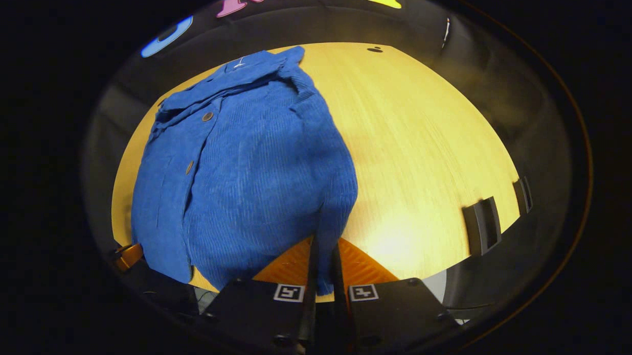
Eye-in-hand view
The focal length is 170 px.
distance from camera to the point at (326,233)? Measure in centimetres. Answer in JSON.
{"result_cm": 12.9}
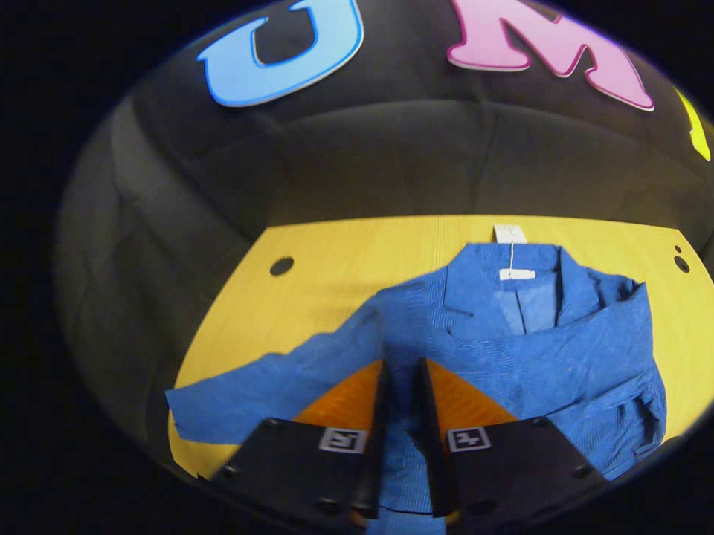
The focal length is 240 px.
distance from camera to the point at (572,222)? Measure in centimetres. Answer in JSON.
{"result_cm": 32.9}
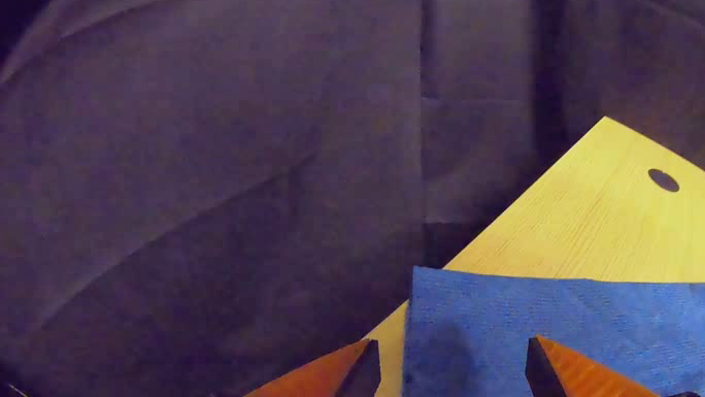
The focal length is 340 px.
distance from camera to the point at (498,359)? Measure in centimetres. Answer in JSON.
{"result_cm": 17.2}
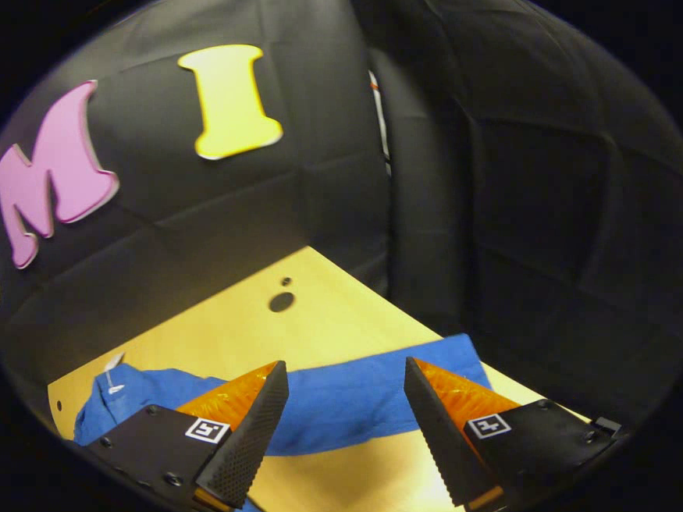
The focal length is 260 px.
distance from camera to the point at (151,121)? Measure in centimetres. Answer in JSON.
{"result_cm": 27.5}
